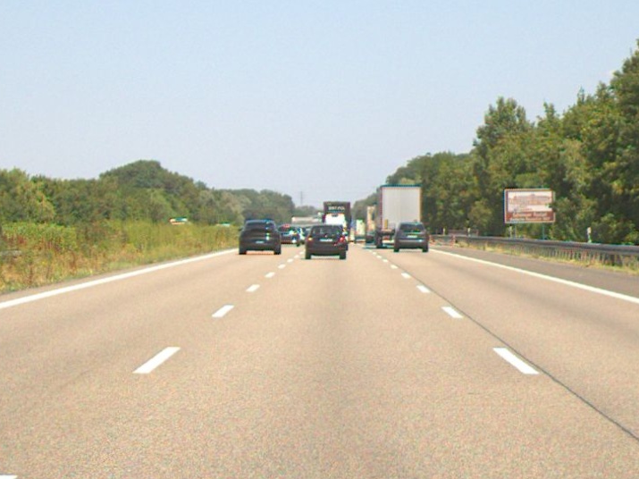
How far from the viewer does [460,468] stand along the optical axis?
1872 centimetres

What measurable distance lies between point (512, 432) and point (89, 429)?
3.07m

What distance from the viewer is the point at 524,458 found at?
19636 millimetres

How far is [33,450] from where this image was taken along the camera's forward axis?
20.2 m

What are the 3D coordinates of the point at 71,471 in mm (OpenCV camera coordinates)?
(-1490, 1380, 18373)

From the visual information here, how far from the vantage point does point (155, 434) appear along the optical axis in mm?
21297

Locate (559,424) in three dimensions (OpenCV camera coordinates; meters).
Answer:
(1.77, 1.37, 22.66)

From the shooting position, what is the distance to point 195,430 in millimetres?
22085

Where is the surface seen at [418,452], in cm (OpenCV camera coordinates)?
(65, 139, 2009)

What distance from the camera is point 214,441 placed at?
69.1 ft

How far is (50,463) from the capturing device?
1914 centimetres

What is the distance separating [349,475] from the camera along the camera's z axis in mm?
18289

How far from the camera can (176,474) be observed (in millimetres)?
18323
